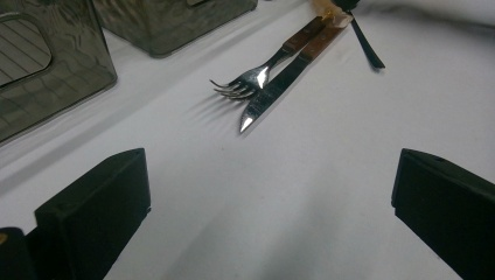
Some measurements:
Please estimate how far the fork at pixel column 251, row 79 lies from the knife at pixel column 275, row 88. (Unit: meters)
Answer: Approximately 0.020 meters.
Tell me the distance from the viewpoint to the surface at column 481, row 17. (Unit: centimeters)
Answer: That's 36.0 centimeters.
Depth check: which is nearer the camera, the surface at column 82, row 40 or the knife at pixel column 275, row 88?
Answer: The nearer one is the surface at column 82, row 40.
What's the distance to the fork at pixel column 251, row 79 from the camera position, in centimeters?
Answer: I'd estimate 20.4 centimeters.
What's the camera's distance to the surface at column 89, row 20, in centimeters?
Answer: Somewhere near 14.8 centimeters.
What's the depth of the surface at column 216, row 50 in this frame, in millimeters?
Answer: Roughly 230 millimeters.
